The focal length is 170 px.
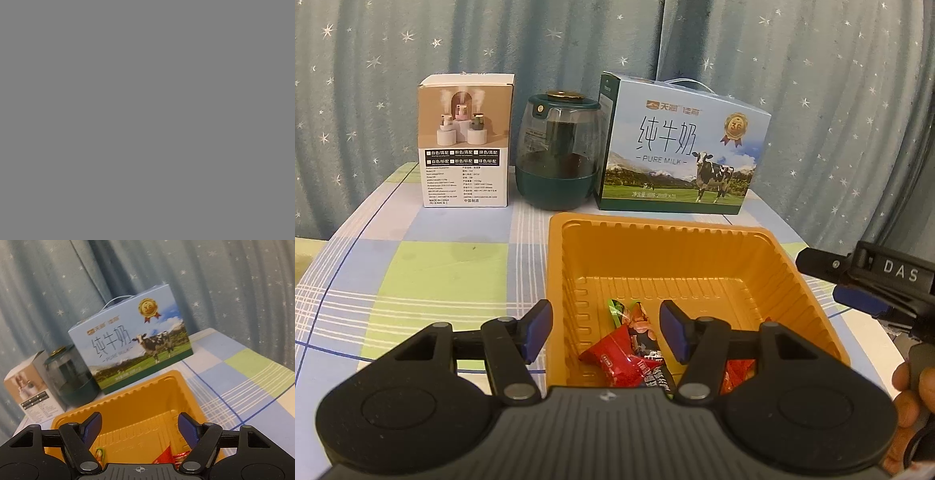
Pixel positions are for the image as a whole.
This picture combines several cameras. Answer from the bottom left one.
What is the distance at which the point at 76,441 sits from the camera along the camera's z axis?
71mm

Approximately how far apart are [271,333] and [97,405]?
0.982 metres

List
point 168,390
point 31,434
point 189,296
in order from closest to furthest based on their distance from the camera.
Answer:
1. point 31,434
2. point 168,390
3. point 189,296

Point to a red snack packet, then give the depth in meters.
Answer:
(163, 455), 0.204 meters

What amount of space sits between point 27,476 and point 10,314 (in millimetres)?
734

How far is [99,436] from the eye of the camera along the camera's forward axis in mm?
318

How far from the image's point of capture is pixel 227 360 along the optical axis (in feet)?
1.269

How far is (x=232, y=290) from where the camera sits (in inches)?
24.15

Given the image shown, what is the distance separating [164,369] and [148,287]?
289 mm

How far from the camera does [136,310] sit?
16.08 inches

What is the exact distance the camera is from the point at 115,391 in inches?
18.38

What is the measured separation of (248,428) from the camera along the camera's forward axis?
0.079 metres

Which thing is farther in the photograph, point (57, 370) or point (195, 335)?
point (195, 335)

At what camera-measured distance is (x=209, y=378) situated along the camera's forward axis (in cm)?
35.9

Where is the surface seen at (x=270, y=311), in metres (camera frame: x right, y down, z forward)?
(0.667, -0.279, 0.750)

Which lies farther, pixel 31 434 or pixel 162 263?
pixel 162 263

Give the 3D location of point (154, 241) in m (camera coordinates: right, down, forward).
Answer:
(0.031, -0.427, 0.522)

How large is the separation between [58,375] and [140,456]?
303mm
